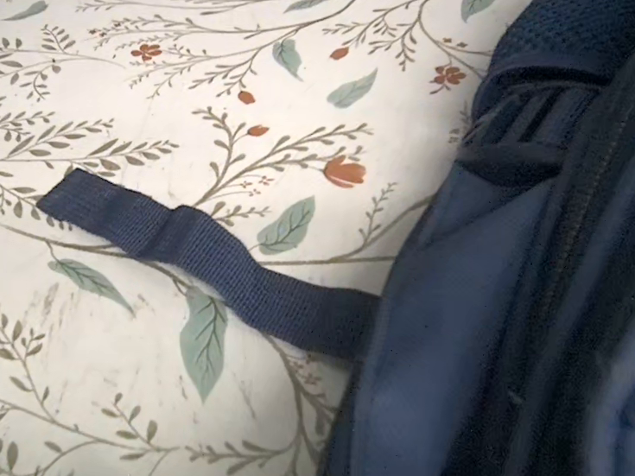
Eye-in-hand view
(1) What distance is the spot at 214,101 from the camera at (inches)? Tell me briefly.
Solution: The depth is 10.4 inches.
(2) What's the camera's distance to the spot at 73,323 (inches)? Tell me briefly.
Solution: 7.2 inches, roughly.
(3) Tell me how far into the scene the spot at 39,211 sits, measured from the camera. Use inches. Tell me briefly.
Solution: That's 8.4 inches.
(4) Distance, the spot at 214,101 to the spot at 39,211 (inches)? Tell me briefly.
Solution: It's about 3.6 inches.
